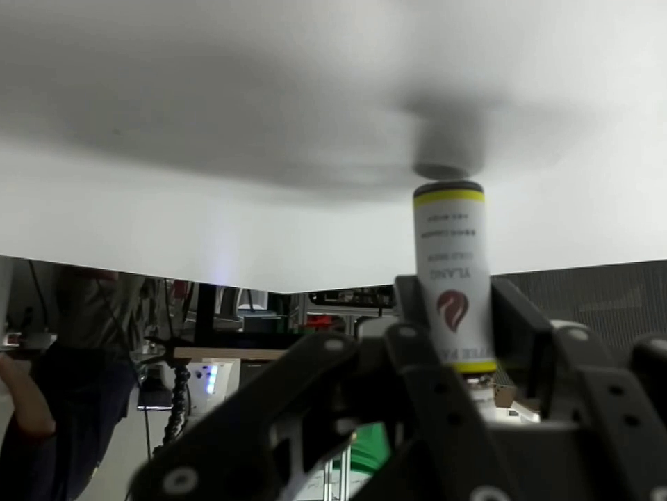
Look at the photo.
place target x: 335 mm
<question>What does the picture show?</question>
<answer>A black gripper holds a small white cylindrical container with yellow bands against a white surface, with a cluttered workspace and part of a person in the background.</answer>
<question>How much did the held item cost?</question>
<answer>Can't tell from the photo</answer>
<question>How far apart, point to point, are point (122, 94) and the upright bottle located at (451, 250) (inches)?</question>
<answer>4 in</answer>
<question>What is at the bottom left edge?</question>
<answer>Part of a person</answer>
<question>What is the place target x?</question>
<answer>335 mm</answer>
